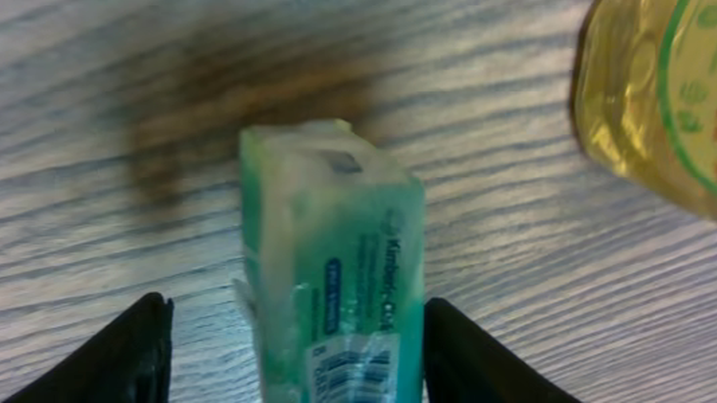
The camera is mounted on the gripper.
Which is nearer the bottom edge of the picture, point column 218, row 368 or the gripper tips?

point column 218, row 368

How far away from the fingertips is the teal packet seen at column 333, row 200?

42 millimetres

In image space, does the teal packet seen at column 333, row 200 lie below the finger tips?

no

